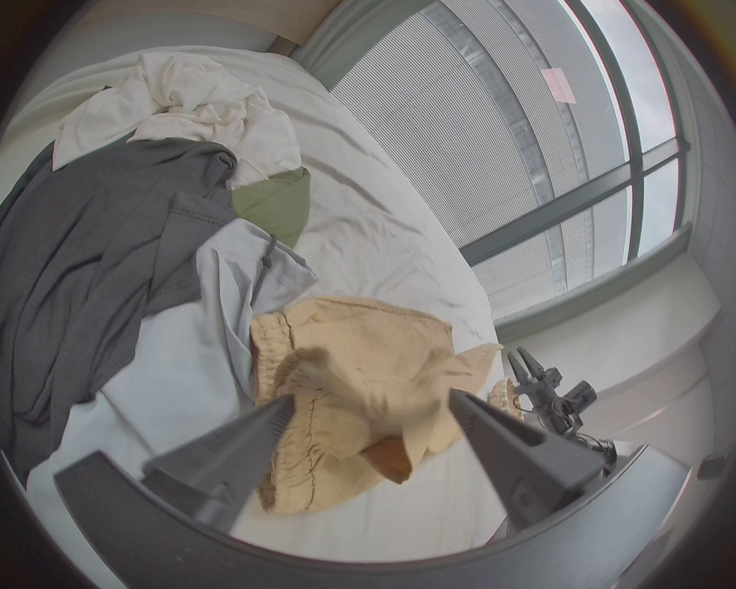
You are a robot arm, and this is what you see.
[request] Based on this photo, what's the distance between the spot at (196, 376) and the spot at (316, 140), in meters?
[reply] Somewhere around 0.469m.
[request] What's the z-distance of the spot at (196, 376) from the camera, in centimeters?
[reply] Its depth is about 9.5cm.
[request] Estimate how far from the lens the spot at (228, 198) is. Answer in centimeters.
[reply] The depth is 14.7cm.
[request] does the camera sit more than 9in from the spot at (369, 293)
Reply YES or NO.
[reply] YES
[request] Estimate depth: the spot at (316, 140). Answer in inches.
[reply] Maybe 14.1in.
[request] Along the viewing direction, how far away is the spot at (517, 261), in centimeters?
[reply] About 124.3cm from the camera.
